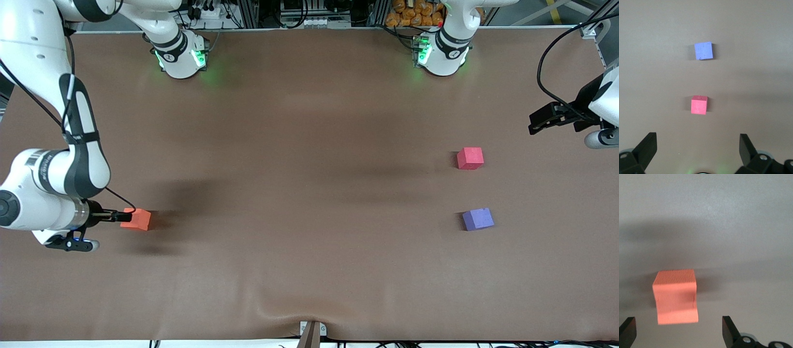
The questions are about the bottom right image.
Q1. How far should the hand move laterally to line up with the orange block at 676,296 in centimeters?
A1. Around 0.7 cm left.

Q2. In the image, to point at the orange block at 676,296, up or down for the end effector?
A2. It's up.

Q3. What advance is still needed to bring the fingertips level with the orange block at 676,296 in centimeters?
A3. Looks like 4.5 cm.

